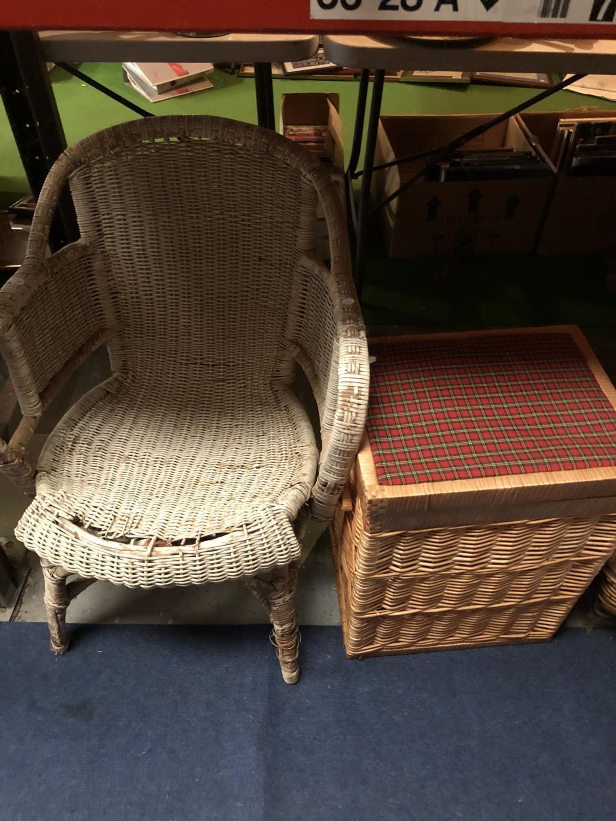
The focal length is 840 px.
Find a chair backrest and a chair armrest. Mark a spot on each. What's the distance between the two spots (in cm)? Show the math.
Chair backrest: at (196, 242), depth ≈ 146.4 cm
Chair armrest: at (332, 373), depth ≈ 129.4 cm
Difference in the image plane ≈ 32.9 cm
Depth difference = 146.4 - 129.4 = 17.0 cm
Total distance = √(difference in the image plane² + depth difference²) = √(32.9² + 17.0²) = 37.0 cm
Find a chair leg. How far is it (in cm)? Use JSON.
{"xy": [285, 621], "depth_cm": 144.5}
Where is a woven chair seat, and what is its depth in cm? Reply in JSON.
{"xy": [172, 483], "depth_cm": 139.0}
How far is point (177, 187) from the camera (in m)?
1.41
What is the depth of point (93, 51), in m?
1.31
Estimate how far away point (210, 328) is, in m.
1.55
